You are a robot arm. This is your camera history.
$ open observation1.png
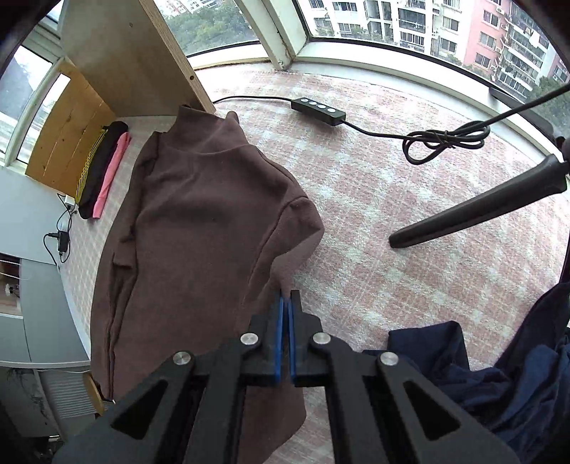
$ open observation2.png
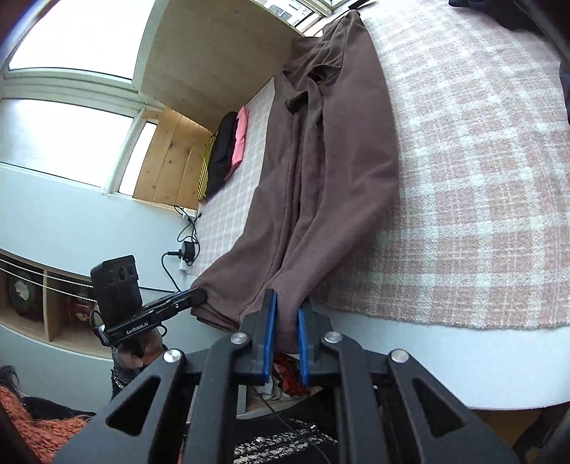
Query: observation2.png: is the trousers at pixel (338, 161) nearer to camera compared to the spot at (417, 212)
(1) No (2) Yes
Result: 1
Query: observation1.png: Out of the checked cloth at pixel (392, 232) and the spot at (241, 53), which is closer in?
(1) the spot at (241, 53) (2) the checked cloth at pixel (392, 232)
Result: 2
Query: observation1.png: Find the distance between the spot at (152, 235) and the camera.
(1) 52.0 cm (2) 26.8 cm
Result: 2
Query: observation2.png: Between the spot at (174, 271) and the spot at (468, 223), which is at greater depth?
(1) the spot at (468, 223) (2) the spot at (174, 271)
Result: 2
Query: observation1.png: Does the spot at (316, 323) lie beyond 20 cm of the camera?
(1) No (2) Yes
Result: 1
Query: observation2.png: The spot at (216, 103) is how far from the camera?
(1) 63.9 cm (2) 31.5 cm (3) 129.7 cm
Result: 1
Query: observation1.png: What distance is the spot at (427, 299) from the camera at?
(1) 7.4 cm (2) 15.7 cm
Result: 2
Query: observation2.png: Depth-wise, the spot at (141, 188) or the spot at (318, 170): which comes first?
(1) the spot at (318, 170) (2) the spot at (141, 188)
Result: 1
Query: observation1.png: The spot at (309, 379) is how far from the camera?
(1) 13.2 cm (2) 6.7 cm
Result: 2
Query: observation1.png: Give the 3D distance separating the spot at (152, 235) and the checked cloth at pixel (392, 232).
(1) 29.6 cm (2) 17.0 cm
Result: 1
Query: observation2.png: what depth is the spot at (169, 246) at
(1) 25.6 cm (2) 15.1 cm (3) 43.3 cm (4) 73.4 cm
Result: 4
